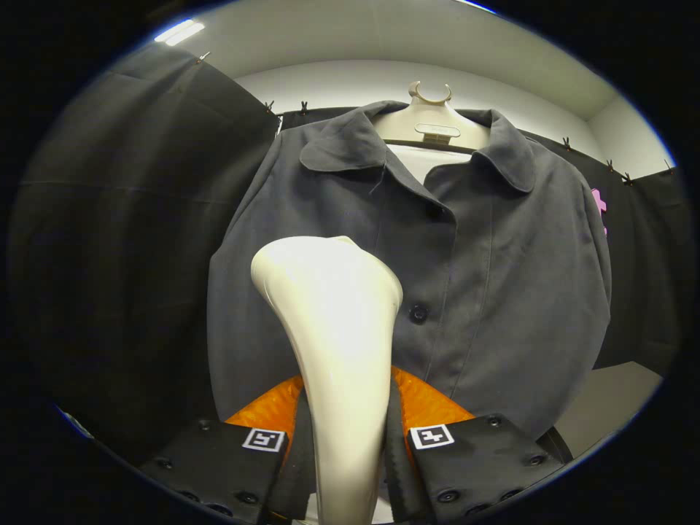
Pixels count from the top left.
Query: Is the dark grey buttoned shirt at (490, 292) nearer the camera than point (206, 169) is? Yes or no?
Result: Yes.
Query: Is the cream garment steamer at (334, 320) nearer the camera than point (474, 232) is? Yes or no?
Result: Yes.
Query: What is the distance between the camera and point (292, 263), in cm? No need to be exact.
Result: 12 centimeters.
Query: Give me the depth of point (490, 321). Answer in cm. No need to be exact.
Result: 17 centimeters.
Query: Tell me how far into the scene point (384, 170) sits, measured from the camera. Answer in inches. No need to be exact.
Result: 8 inches.
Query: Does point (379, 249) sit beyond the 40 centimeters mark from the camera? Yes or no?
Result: No.
